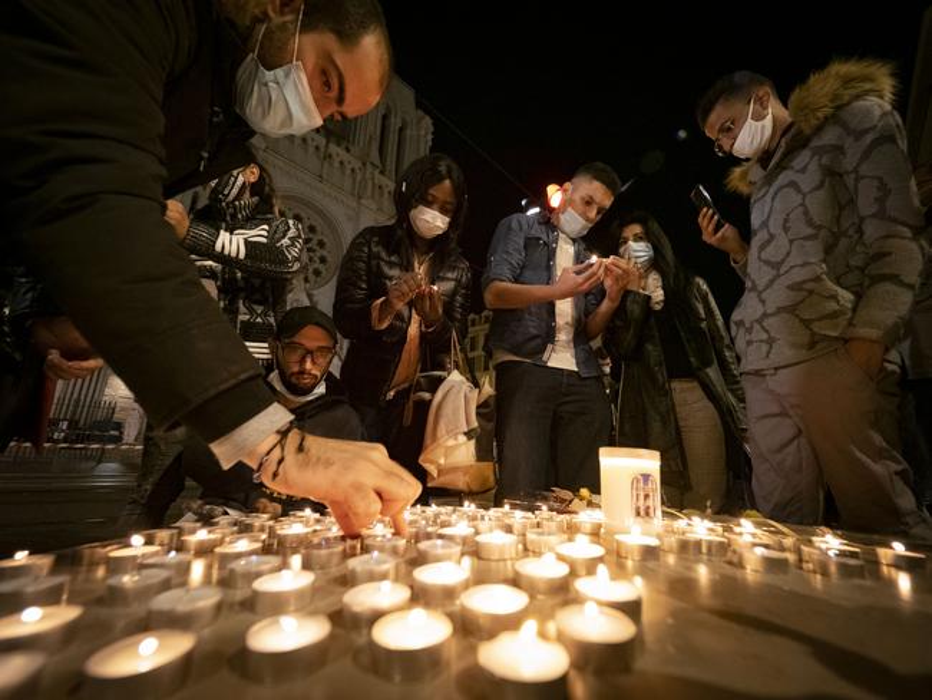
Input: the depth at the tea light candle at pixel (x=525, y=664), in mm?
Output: That's 204 millimeters.
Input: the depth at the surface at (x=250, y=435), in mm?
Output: That's 270 millimeters.
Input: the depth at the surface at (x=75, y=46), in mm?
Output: That's 263 millimeters.
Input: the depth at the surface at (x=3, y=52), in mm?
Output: That's 254 millimeters.
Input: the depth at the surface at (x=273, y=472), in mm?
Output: That's 284 millimeters.
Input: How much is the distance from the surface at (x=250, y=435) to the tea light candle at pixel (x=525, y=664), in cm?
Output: Around 18.1 centimeters.
